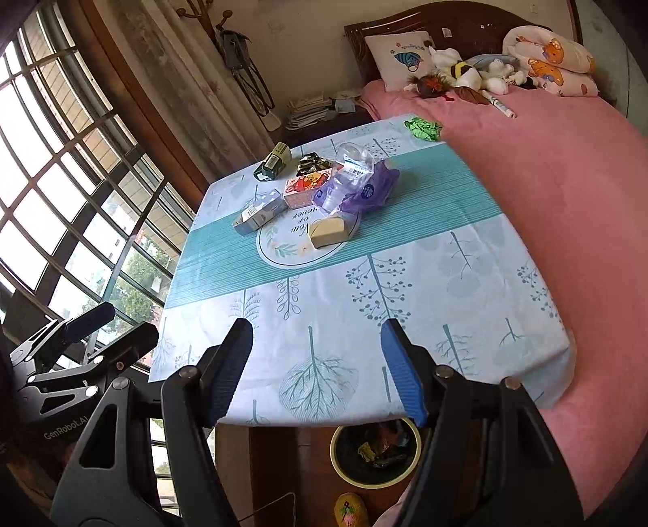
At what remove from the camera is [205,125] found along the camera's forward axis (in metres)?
0.901

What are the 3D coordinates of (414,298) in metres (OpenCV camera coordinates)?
(0.121, 0.056, 0.293)

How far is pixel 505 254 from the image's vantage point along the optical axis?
27.1 cm

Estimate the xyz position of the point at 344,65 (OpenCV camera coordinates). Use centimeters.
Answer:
(16.8, -116.8, 122.5)

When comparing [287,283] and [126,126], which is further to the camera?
[126,126]

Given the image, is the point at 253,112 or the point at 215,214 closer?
the point at 215,214

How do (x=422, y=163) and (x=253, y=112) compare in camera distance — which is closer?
(x=422, y=163)

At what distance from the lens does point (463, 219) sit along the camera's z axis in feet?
1.088

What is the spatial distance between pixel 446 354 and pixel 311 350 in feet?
0.543

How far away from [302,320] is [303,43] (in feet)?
5.102

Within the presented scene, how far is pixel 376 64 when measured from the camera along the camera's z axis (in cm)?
105.4

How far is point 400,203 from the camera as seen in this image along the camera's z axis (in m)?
0.396

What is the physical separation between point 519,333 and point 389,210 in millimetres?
275

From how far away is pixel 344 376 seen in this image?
0.266 meters

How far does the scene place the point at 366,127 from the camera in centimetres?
60.7

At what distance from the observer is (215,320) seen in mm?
390

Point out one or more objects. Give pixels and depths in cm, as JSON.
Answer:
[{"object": "bin", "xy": [374, 455], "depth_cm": 60.2}]

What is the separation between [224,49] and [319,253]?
112.5 cm
